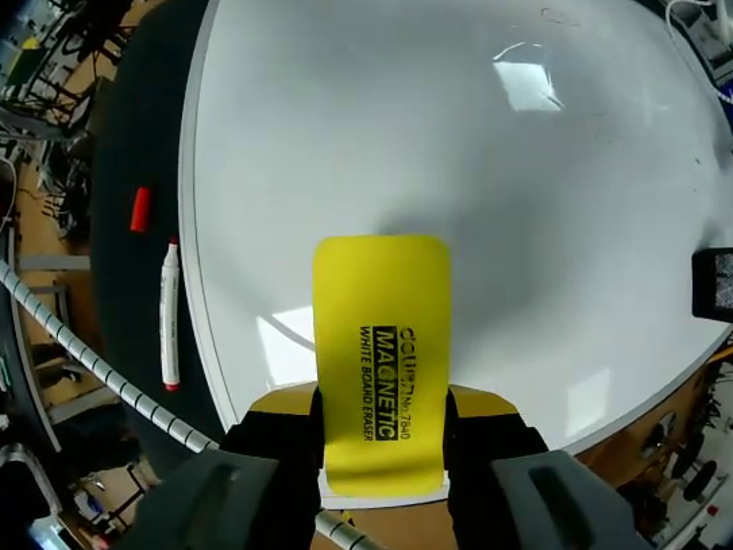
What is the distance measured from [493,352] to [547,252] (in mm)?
77

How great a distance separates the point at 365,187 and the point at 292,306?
0.089 metres

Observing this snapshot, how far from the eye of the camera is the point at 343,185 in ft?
0.571

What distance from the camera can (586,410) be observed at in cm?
16.4

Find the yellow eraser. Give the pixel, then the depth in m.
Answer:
(382, 314), 0.090 m

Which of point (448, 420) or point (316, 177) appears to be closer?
point (448, 420)

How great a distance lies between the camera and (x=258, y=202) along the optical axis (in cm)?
17.9

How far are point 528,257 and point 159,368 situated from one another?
0.312 m

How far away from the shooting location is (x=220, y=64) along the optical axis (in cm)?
17.9

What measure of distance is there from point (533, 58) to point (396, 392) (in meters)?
0.267

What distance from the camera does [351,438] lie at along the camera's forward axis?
0.088m

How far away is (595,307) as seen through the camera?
16.2 cm

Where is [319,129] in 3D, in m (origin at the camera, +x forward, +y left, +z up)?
(0.174, 0.033, 0.099)

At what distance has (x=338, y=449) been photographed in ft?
0.288

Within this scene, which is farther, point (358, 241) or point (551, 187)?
point (551, 187)

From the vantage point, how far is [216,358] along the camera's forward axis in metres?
0.185

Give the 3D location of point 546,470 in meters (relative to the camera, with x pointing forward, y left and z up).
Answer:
(0.044, -0.040, -0.046)
